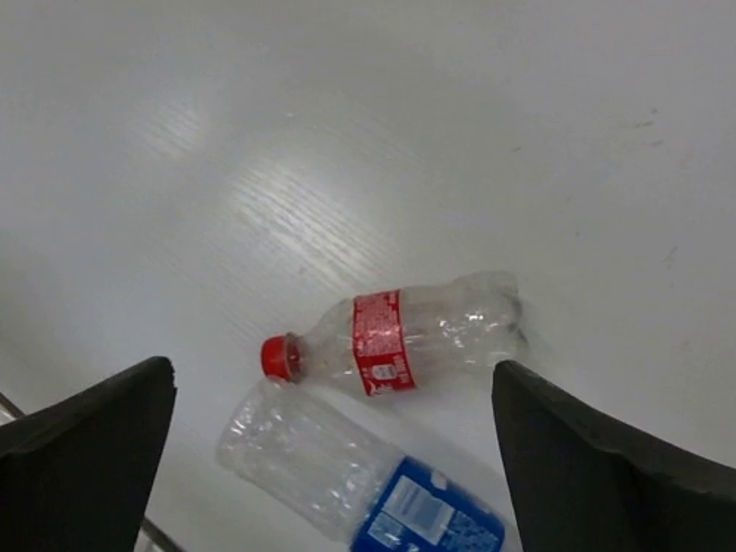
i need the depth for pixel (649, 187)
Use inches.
14.5 in
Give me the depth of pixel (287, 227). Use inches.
15.4 in
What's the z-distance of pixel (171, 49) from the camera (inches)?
16.5 in
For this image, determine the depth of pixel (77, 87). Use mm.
423 mm
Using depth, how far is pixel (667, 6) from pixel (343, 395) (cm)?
32.8 cm
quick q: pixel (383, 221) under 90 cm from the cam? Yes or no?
yes
